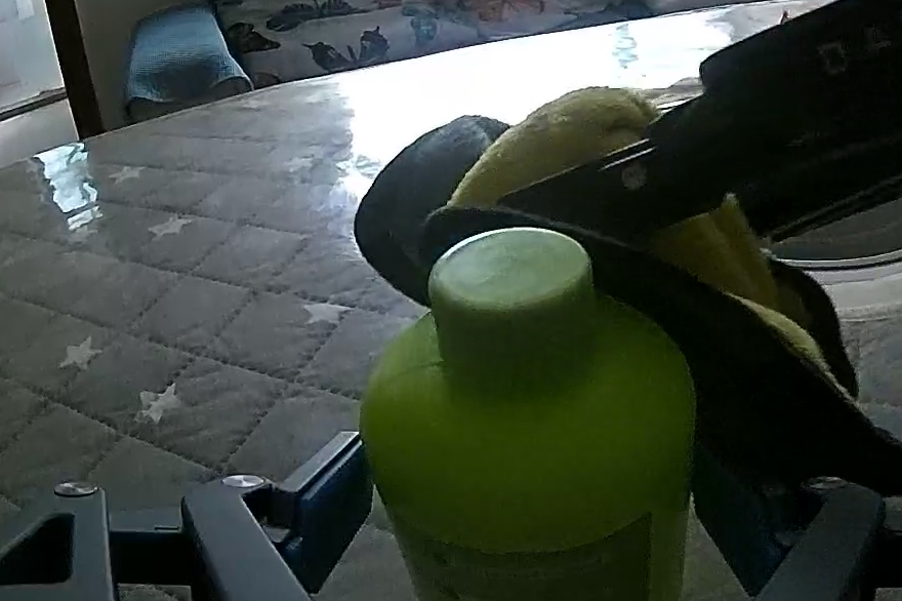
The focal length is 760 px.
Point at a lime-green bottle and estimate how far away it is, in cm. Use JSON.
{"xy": [527, 422], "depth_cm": 10.4}
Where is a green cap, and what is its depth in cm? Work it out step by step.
Location: (516, 302)
Opposite edges: (436, 326), (595, 293)
Apparent size = sqrt((595 - 436)^2 + (326 - 293)^2) = 162 px
True size ≈ 2.2 cm
Distance = focal length * true size / apparent size = 760 * 2.2 / 162 = 10.3 cm
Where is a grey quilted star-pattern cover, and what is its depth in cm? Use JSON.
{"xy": [146, 311], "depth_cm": 32.9}
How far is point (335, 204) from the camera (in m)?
0.410
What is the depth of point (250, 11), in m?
1.614
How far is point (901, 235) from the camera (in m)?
0.357
